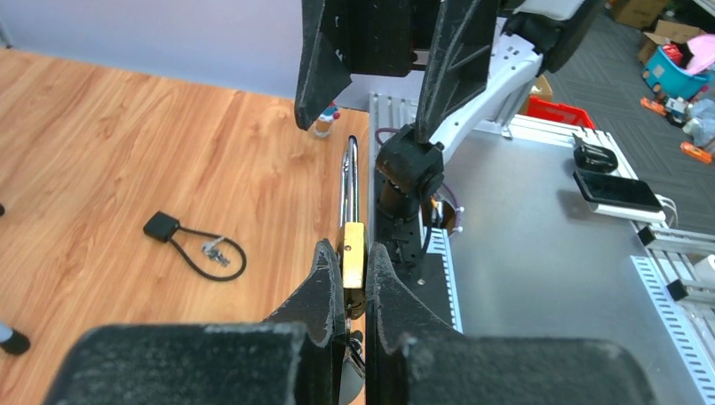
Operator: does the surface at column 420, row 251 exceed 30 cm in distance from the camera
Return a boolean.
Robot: true
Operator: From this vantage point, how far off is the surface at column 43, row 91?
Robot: 63.6 cm
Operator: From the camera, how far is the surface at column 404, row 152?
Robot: 50.5 cm
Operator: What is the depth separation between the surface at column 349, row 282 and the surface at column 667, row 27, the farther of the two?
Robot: 323.3 cm
